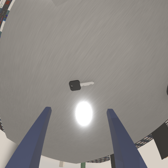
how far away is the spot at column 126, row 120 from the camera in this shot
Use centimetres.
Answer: 21.6 centimetres.
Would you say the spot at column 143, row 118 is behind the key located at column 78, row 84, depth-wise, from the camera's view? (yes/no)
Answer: Yes.
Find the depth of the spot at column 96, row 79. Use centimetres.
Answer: 15.3 centimetres.
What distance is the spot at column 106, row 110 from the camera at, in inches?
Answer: 7.6 inches.
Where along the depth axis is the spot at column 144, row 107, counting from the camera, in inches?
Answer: 7.6 inches.
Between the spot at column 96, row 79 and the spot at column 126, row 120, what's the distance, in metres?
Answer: 0.165 metres.
